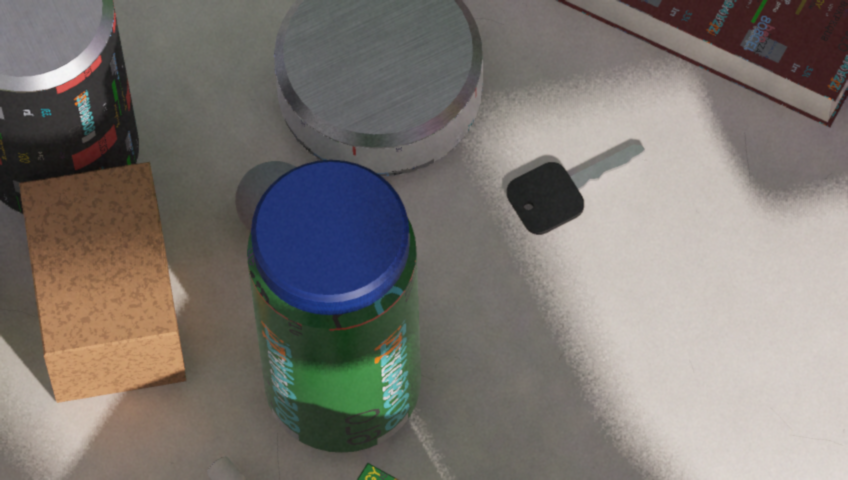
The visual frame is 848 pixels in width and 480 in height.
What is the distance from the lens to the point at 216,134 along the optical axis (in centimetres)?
147.3

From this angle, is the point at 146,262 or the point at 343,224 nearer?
the point at 343,224

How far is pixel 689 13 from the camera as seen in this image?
1.466 metres

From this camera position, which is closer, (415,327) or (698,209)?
(415,327)

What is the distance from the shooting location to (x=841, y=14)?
1465 millimetres

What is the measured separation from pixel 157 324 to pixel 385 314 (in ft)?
0.397

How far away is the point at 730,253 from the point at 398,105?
0.484 ft

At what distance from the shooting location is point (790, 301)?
1437 mm

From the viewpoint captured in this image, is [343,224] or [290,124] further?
[290,124]

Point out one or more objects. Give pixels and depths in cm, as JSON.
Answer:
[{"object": "key", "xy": [559, 191], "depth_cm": 145.6}, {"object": "box", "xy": [102, 282], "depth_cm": 139.1}]

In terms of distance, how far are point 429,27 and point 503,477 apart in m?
0.188

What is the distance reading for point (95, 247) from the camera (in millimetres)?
1398

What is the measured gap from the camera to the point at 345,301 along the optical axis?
1282 millimetres

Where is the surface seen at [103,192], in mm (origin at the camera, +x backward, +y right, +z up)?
(-1408, -127, 19)

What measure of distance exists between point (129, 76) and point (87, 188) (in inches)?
3.56

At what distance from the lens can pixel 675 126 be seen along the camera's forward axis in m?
1.472

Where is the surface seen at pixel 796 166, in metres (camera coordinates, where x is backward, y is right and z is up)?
(-1.463, 0.153, 0.030)

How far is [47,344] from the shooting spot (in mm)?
1380
